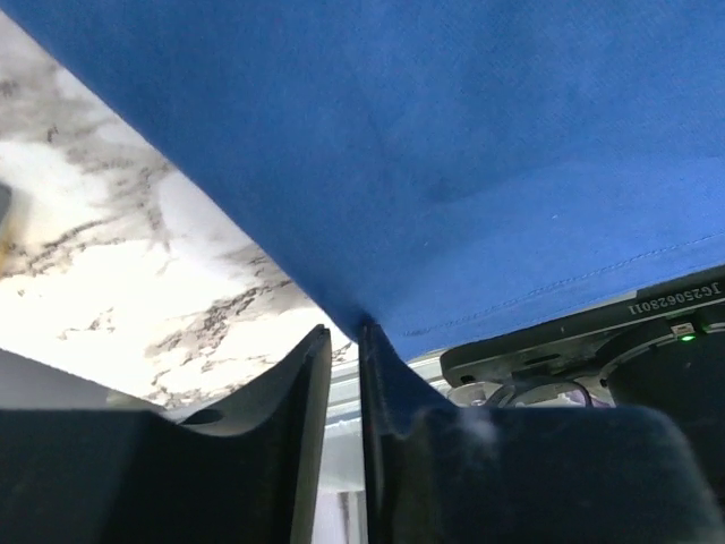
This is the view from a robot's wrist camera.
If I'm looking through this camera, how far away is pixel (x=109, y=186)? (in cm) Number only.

10.9

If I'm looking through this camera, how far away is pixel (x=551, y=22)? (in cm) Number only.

8.0

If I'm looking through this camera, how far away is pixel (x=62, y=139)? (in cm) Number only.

9.7

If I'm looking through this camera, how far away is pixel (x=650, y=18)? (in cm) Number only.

8.1

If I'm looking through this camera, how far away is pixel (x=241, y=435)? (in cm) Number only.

5.0

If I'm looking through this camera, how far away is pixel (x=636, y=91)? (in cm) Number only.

9.3

